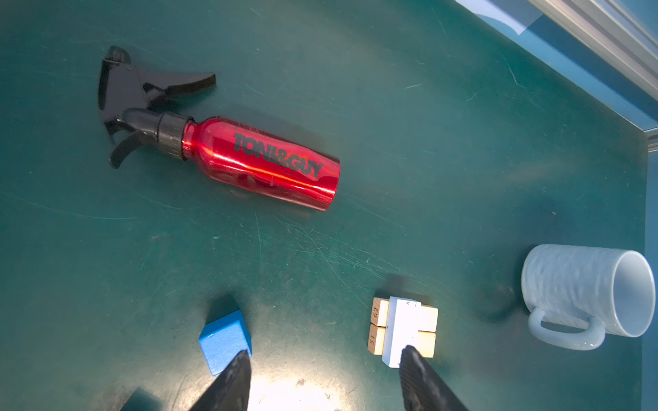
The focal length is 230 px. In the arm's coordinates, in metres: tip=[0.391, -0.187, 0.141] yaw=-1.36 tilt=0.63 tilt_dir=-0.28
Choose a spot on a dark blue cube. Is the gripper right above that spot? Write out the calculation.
Dark blue cube: at (224, 341)
Where the gripper would land: (276, 295)
Offset right in the picture ≈ -0.041 m
Offset up in the picture ≈ -0.024 m
Picture right, in the arm's axes = (cos(yaw), sin(yaw)) = (cos(-1.36), sin(-1.36)) = (0.209, -0.978)
Picture up, in the arm's axes = (-sin(yaw), cos(yaw)) = (0.978, 0.209)
Move = offset right × picture right + offset up × picture up = -0.041 × (0.209, -0.978) + (-0.024) × (0.978, 0.209) = (-0.032, 0.035) m
New position = tip + move = (0.391, -0.187) + (-0.032, 0.035) = (0.359, -0.152) m
Distance to move = √((-0.032)² + 0.035²) = 0.047 m
Lined up (within 0.02 m)? 0.047 ≥ 0.02, so no
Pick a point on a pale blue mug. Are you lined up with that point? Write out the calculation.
Pale blue mug: at (587, 291)
Where the gripper would land: (276, 295)
Offset right in the picture ≈ 0.330 m
Offset up in the picture ≈ -0.004 m
Picture right, in the arm's axes = (cos(yaw), sin(yaw)) = (cos(-1.36), sin(-1.36)) = (0.209, -0.978)
Picture up, in the arm's axes = (-sin(yaw), cos(yaw)) = (0.978, 0.209)
Move = offset right × picture right + offset up × picture up = 0.330 × (0.209, -0.978) + (-0.004) × (0.978, 0.209) = (0.065, -0.324) m
New position = tip + move = (0.391, -0.187) + (0.065, -0.324) = (0.456, -0.511) m
Distance to move = √(0.065² + (-0.324)²) = 0.330 m
Lined up (within 0.02 m)? 0.330 ≥ 0.02, so no
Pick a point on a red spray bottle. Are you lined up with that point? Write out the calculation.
Red spray bottle: at (259, 163)
Where the gripper would land: (276, 295)
Offset right in the picture ≈ -0.021 m
Offset up in the picture ≈ 0.099 m
Picture right, in the arm's axes = (cos(yaw), sin(yaw)) = (cos(-1.36), sin(-1.36)) = (0.209, -0.978)
Picture up, in the arm's axes = (-sin(yaw), cos(yaw)) = (0.978, 0.209)
Move = offset right × picture right + offset up × picture up = -0.021 × (0.209, -0.978) + 0.099 × (0.978, 0.209) = (0.092, 0.041) m
New position = tip + move = (0.391, -0.187) + (0.092, 0.041) = (0.483, -0.146) m
Distance to move = √(0.092² + 0.041²) = 0.101 m
Lined up (within 0.02 m)? 0.101 ≥ 0.02, so no
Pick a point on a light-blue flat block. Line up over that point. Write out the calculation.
Light-blue flat block: at (402, 327)
Where the gripper would land: (276, 295)
Offset right in the picture ≈ 0.117 m
Offset up in the picture ≈ -0.031 m
Picture right, in the arm's axes = (cos(yaw), sin(yaw)) = (cos(-1.36), sin(-1.36)) = (0.209, -0.978)
Picture up, in the arm's axes = (-sin(yaw), cos(yaw)) = (0.978, 0.209)
Move = offset right × picture right + offset up × picture up = 0.117 × (0.209, -0.978) + (-0.031) × (0.978, 0.209) = (-0.006, -0.121) m
New position = tip + move = (0.391, -0.187) + (-0.006, -0.121) = (0.385, -0.308) m
Distance to move = √((-0.006)² + (-0.121)²) = 0.121 m
Lined up already (within 0.02 m)? 0.121 ≥ 0.02, so no
